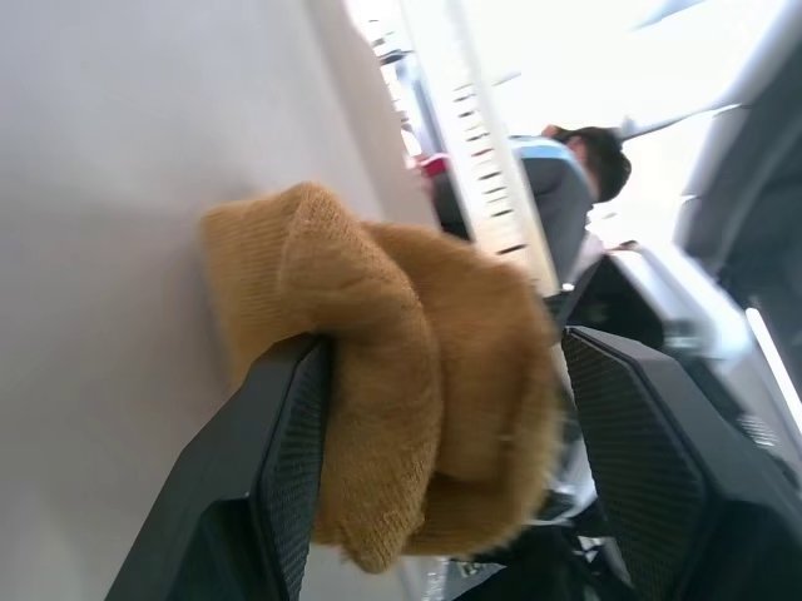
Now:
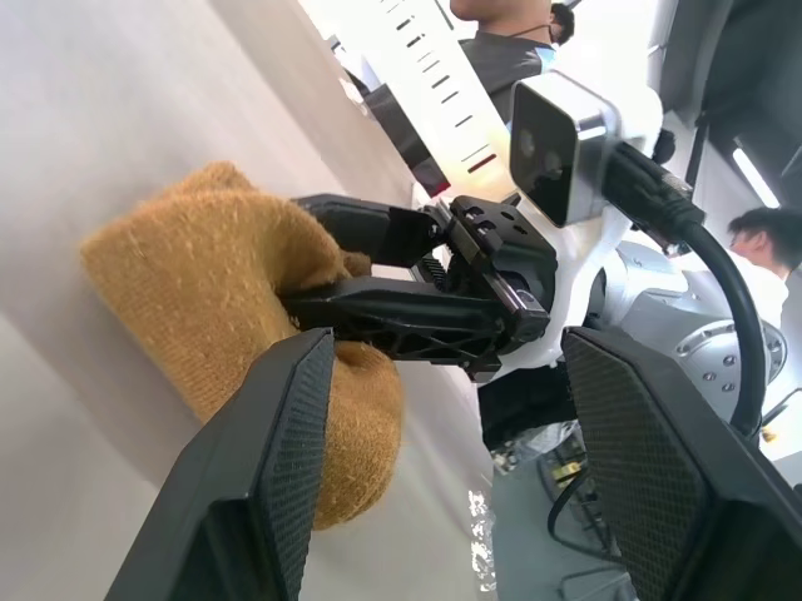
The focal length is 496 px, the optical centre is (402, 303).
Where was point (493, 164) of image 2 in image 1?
[522, 253]
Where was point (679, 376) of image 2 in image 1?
on the gripper
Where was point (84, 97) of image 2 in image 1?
[247, 122]
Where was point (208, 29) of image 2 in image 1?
[323, 92]
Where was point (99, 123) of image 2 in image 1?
[252, 142]
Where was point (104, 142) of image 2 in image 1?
[252, 155]
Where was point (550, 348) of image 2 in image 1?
hidden
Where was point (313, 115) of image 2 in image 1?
[381, 177]
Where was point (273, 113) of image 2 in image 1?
[354, 166]
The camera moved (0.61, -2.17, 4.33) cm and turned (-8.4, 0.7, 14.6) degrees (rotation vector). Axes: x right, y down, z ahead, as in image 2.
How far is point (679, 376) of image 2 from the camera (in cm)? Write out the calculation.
In image 1: it moves with the camera, so can't triangulate
Depth ~ 7.4 cm
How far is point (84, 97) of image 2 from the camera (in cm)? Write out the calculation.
In image 1: (247, 122)
Lens distortion: small
Without the rotation = (247, 122) rotated by (8.4, -0.7, -14.6) degrees = (178, 84)
Disparity in x = 178 - 84 = 94 px
Pixels from centre = 178 - 402 = -224 px
Depth = (focal length * move right - pixels from centre * move ahead) / disparity = (496 * 0.61 - (-224) * 4.33) / 94 = (302.56 - (-969.92)) / 94 = 1272.48 / 94 = 13.5 cm
